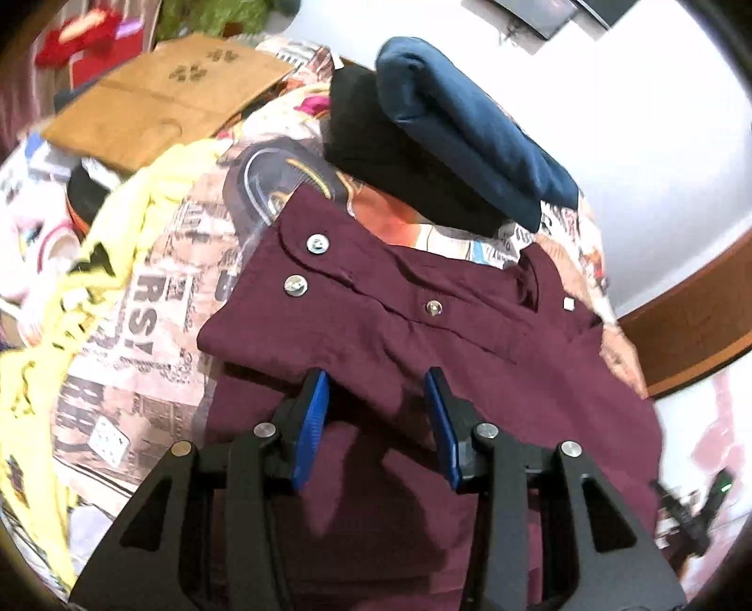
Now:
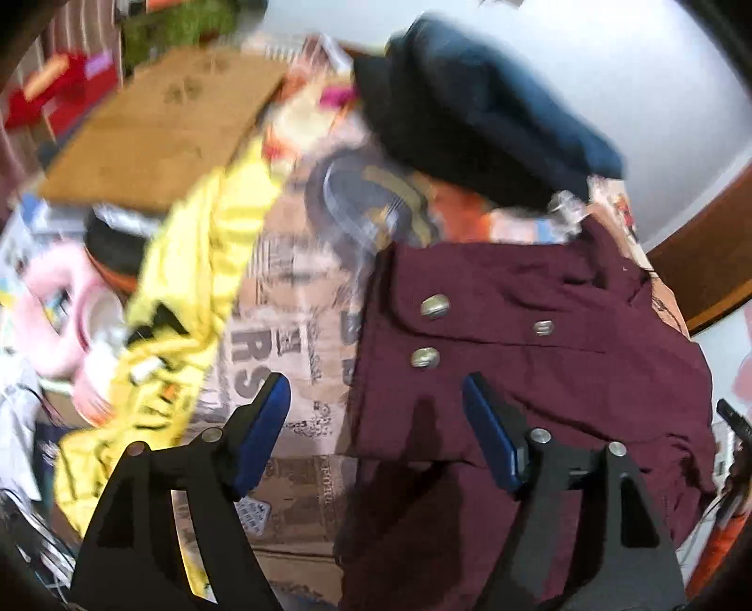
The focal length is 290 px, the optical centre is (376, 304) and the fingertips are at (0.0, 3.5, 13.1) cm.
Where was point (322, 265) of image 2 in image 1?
[221, 228]
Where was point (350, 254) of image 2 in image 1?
[247, 223]
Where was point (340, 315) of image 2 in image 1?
[220, 273]
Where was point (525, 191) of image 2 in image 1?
[463, 211]
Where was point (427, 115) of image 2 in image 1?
[372, 120]
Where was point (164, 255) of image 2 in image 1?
[114, 206]
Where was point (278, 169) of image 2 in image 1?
[220, 147]
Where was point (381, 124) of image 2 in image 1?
[334, 129]
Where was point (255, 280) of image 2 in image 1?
[168, 234]
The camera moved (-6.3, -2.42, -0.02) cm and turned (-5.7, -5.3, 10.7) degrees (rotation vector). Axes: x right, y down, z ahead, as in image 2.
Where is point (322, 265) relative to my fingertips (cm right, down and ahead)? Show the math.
Same point in image 1: (221, 228)
Lens distortion: too large to triangulate
Estimated depth ≈ 17.0 cm
Right of the camera = (x - centre x) · depth / focal length = (322 - 376) · 17.0 / 290 = -3.2 cm
Down from the camera = (y - centre y) · depth / focal length = (265 - 304) · 17.0 / 290 = -2.3 cm
From the fingertips = (right, down, depth) - fingertips = (-3.2, -2.3, 17.0) - (0.0, 3.5, 13.1) = (-3.2, -5.8, 3.9) cm
Would closing now pinch that exact spot? no
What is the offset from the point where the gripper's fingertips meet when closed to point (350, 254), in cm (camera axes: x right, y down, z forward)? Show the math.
Same point in image 1: (247, 223)
Lens distortion: too large to triangulate
Estimated depth ≈ 17.3 cm
Right of the camera = (x - centre x) · depth / focal length = (350 - 376) · 17.3 / 290 = -1.6 cm
Down from the camera = (y - centre y) · depth / focal length = (254 - 304) · 17.3 / 290 = -3.0 cm
From the fingertips = (right, down, depth) - fingertips = (-1.6, -3.0, 17.3) - (0.0, 3.5, 13.1) = (-1.6, -6.5, 4.2) cm
Would closing now pinch that exact spot? no
